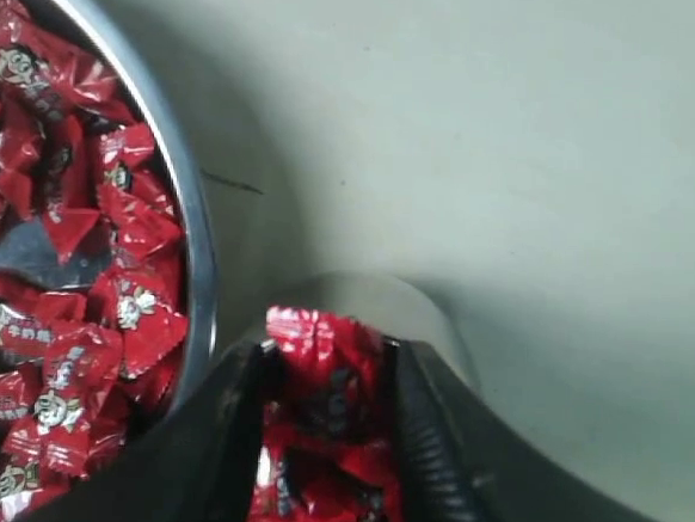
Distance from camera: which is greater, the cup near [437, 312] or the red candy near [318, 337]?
Comparing how far the cup near [437, 312] and the red candy near [318, 337] are from the camera, the farther is the cup.
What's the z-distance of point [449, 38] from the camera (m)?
Point [449, 38] sits 0.193 metres from the camera.
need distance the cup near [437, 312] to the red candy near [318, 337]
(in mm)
Between the cup near [437, 312] and the red candy near [318, 337], the distance is 96 millimetres.
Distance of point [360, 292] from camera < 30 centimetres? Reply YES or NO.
YES
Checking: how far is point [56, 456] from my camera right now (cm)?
Point [56, 456] is at a depth of 18.8 centimetres.
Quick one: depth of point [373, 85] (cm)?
The camera sees point [373, 85] at a depth of 19.6 centimetres.
